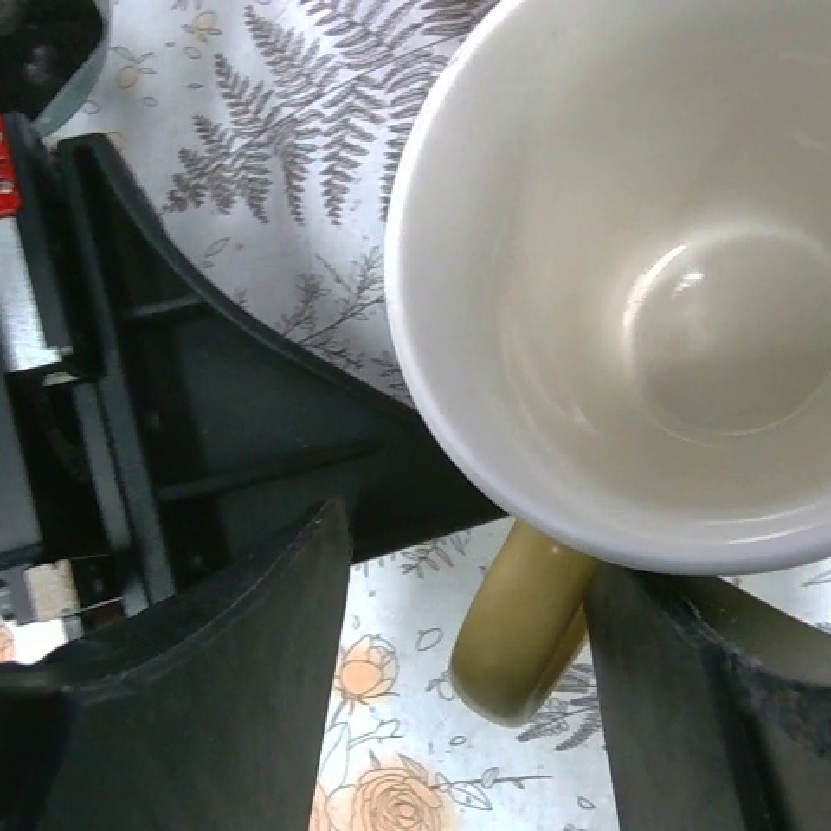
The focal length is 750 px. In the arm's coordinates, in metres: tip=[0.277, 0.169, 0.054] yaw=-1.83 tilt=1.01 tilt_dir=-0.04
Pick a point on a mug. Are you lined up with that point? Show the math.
Mug: pixel (747, 224)
Spot straight below the gripper: (529, 511)
Gap right in the image ≈ 0.055 m
Gap up in the image ≈ 0.052 m
Image right, in the arm's axes = (cos(yaw), sin(yaw)) = (cos(-1.83), sin(-1.83)) = (-0.256, -0.967)
Image up, in the arm's axes = (-sin(yaw), cos(yaw)) = (0.967, -0.256)
Move = gap right × image right + gap up × image up = 0.055 × (-0.256, -0.967) + 0.052 × (0.967, -0.256) = (0.036, -0.066) m
New position = tip + move = (0.277, 0.169) + (0.036, -0.066) = (0.313, 0.103) m
Distance to move = √(0.036² + (-0.066)²) = 0.075 m
Lined up (within 0.02 m)? 0.075 ≥ 0.02, so no
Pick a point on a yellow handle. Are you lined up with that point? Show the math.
Yellow handle: pixel (521, 632)
Spot straight below the gripper: (529, 511)
Gap right in the image ≈ 0.019 m
Gap up in the image ≈ -0.017 m
Image right, in the arm's axes = (cos(yaw), sin(yaw)) = (cos(-1.83), sin(-1.83)) = (-0.256, -0.967)
Image up, in the arm's axes = (-sin(yaw), cos(yaw)) = (0.967, -0.256)
Move = gap right × image right + gap up × image up = 0.019 × (-0.256, -0.967) + (-0.017) × (0.967, -0.256) = (-0.021, -0.014) m
New position = tip + move = (0.277, 0.169) + (-0.021, -0.014) = (0.256, 0.155) m
Distance to move = √((-0.021)² + (-0.014)²) = 0.025 m
Lined up (within 0.02 m)? 0.025 ≥ 0.02, so no
